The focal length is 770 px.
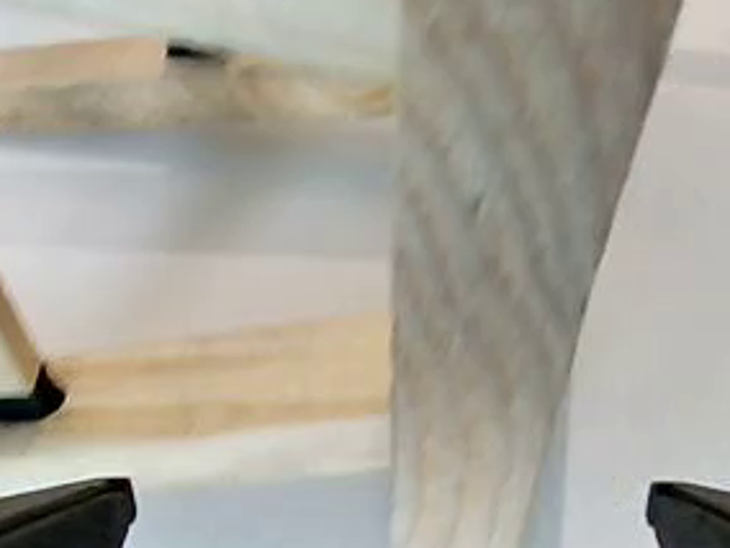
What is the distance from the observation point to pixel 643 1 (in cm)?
8.7

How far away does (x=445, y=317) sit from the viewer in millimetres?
115

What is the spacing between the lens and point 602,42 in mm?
90

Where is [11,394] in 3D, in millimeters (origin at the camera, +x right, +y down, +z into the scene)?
(-91, 31, 201)

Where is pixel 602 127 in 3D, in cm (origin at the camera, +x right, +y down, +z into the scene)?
(2.7, -1.6, 9.5)

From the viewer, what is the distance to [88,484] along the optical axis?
9.2 centimetres

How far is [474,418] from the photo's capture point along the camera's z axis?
12.7cm

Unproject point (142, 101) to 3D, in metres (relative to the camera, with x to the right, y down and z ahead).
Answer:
(-0.089, -0.066, 0.336)

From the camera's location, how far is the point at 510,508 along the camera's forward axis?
13.8 centimetres

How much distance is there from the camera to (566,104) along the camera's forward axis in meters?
0.09

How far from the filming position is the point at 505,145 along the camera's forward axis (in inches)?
3.86

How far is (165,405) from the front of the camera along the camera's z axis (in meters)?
0.20
